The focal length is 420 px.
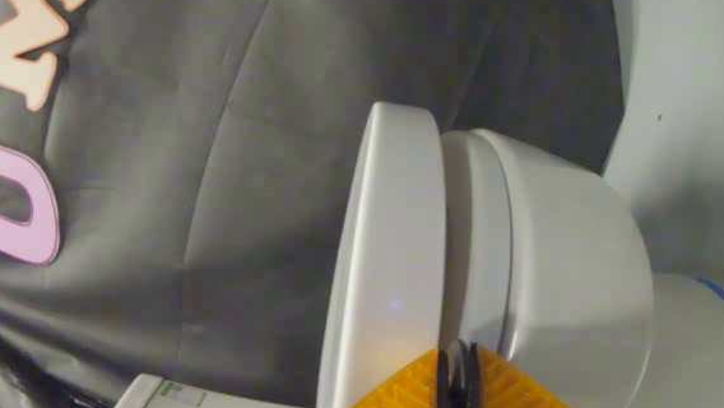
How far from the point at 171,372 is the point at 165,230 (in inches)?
15.01

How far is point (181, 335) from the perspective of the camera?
2.561ft

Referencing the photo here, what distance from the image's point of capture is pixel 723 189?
0.408 meters

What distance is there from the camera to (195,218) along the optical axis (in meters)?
0.719

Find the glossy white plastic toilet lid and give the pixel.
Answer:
(386, 254)

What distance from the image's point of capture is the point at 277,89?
2.157 ft

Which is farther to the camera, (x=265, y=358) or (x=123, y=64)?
(x=265, y=358)

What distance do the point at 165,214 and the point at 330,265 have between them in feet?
1.075

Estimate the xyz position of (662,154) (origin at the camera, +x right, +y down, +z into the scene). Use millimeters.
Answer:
(476, -91, 542)

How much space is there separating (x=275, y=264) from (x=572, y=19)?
29.61 inches

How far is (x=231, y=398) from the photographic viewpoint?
517mm

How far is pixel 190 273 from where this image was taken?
29.41 inches

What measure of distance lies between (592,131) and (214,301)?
0.799 m

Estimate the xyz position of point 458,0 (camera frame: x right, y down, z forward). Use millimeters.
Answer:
(144, -392, 611)

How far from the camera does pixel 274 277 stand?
0.749 m

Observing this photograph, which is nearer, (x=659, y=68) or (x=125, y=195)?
(x=659, y=68)

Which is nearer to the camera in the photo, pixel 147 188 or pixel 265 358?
pixel 147 188

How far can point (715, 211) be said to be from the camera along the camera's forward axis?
0.414 meters
